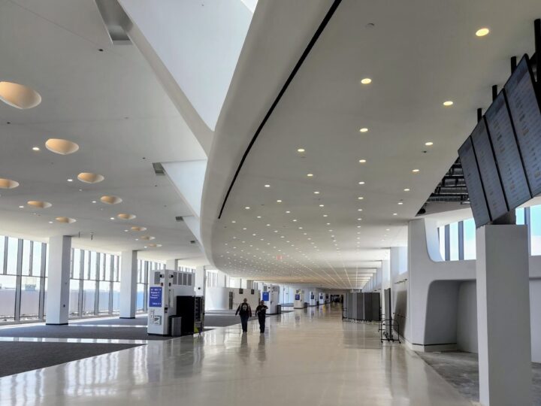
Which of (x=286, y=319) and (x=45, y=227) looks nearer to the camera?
(x=45, y=227)

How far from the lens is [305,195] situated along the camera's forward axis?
48.0 feet

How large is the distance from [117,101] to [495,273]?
321 inches

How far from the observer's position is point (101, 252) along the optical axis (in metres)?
44.0

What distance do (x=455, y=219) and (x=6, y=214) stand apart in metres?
20.8

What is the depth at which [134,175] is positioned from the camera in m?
17.3

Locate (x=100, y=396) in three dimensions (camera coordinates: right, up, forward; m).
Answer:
(-3.02, -3.44, 8.93)

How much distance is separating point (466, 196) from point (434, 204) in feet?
5.12

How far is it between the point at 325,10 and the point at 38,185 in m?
16.3

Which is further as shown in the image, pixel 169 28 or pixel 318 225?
pixel 318 225

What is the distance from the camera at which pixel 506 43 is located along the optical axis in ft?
18.5

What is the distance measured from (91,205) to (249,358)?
11.9m

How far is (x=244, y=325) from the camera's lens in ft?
76.6

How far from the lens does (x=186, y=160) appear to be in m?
15.9

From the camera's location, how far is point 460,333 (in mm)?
18156

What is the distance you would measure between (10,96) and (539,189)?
32.0ft

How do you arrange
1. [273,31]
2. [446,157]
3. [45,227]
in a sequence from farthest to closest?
[45,227]
[446,157]
[273,31]

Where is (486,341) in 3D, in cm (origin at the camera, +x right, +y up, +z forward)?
(363, -233, 844)

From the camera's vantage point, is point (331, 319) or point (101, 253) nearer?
point (331, 319)

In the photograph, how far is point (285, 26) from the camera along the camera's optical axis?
5.26m

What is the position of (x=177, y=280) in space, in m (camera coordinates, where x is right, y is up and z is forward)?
(-4.40, -3.65, 23.83)

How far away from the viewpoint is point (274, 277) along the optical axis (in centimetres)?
6775

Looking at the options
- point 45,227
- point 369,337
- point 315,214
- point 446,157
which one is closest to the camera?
point 446,157
